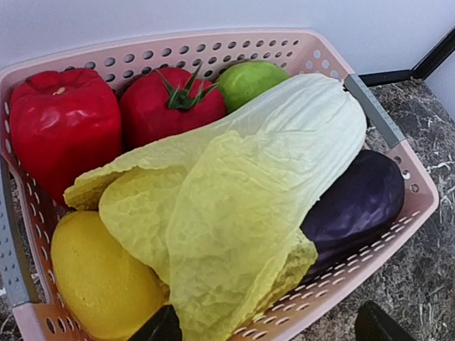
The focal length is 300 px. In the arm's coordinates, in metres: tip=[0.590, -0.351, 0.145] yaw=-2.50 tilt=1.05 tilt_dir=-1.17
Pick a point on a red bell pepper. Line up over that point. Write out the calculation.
Red bell pepper: at (66, 134)
Going straight down, the gripper lands at: (249, 321)
Error right in the picture ≈ -0.099 m
Error up in the picture ≈ 0.079 m
Picture right, in the arm's axes = (cos(yaw), sin(yaw)) = (cos(-2.50), sin(-2.50)) = (-0.801, -0.598)
Picture up, in the arm's axes = (-sin(yaw), cos(yaw)) = (0.598, -0.801)
Move = error right · picture right + error up · picture up = -0.099 · (-0.801, -0.598) + 0.079 · (0.598, -0.801) = (0.127, -0.004) m
New position = tip + move = (0.590, -0.351) + (0.127, -0.004) = (0.717, -0.355) m
Length of the move = √(0.127² + (-0.004)²) = 0.127 m
Lined up before the move (within 0.02 m)? 0.127 ≥ 0.02, so no
